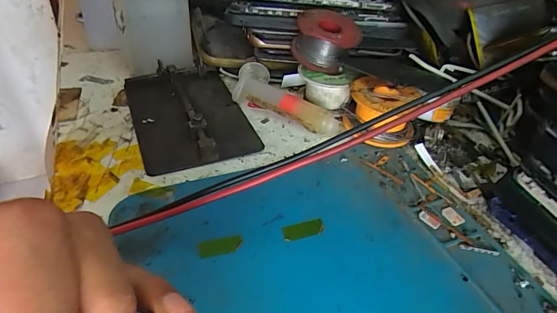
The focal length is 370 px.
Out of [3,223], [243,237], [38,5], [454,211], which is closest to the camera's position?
[3,223]

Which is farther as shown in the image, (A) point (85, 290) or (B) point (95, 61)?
(B) point (95, 61)

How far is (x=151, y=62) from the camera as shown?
0.320 m

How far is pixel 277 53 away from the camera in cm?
31.7

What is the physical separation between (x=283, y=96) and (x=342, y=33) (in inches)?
2.67

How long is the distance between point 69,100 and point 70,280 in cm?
24.5

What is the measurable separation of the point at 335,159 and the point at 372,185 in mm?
31

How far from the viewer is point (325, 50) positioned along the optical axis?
0.946ft

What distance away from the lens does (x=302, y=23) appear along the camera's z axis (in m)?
0.292

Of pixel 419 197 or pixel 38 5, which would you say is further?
pixel 38 5

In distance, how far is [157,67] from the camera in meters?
0.320

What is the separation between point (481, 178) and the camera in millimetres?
255

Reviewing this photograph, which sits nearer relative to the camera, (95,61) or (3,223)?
(3,223)

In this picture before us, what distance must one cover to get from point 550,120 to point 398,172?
0.295ft

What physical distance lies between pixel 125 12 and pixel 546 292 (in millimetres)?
327

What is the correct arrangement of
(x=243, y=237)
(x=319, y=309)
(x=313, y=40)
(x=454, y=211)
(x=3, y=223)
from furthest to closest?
1. (x=313, y=40)
2. (x=454, y=211)
3. (x=243, y=237)
4. (x=319, y=309)
5. (x=3, y=223)

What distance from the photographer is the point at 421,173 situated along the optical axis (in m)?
0.250

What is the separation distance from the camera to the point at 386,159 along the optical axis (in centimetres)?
25.8

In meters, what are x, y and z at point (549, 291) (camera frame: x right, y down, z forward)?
(0.139, 0.069, 0.192)

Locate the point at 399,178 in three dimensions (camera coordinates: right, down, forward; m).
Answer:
(0.080, 0.015, 0.245)

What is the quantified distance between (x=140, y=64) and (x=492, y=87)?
0.296m

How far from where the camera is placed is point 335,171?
247 mm

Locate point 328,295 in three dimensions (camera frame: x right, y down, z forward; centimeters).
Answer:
(2.4, 6.7, 18.1)
